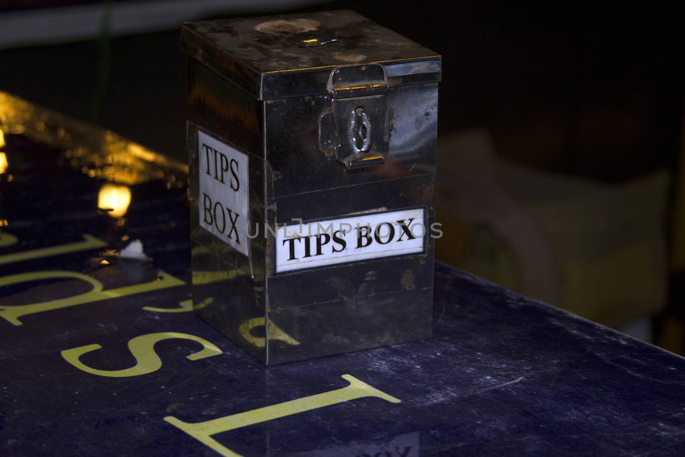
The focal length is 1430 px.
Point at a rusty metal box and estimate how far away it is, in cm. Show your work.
Pixel: (312, 183)
Endpoints: (299, 16), (323, 353)
Span in the image = sqrt((323 - 299)^2 + (353 - 16)^2) = 338 px
Physical span ≈ 22.0 cm
Distance from the camera = focal length * physical span / span in the image = 1430 * 22.0 / 338 = 93.1 cm
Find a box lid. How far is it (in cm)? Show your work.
Pixel: (304, 52)
Endpoints: (181, 46), (440, 57)
Span in the image = sqrt((440 - 181)^2 + (57 - 46)^2) = 259 px
Physical span ≈ 16.8 cm
Distance from the camera = focal length * physical span / span in the image = 1430 * 16.8 / 259 = 92.8 cm
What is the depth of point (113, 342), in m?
0.975
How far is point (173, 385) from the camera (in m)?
0.916
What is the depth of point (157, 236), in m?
1.176
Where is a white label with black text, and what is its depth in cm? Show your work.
Pixel: (350, 239)
Endpoints: (276, 250), (425, 228)
Span in the image = sqrt((425 - 276)^2 + (250 - 228)^2) = 151 px
Physical span ≈ 9.9 cm
Distance from the camera = focal length * physical span / span in the image = 1430 * 9.9 / 151 = 93.8 cm
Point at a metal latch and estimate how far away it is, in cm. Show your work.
Pixel: (357, 116)
Endpoints: (354, 168), (359, 65)
Span in the image = sqrt((359 - 354)^2 + (168 - 65)^2) = 103 px
Physical span ≈ 6.5 cm
Distance from the camera = focal length * physical span / span in the image = 1430 * 6.5 / 103 = 90.2 cm
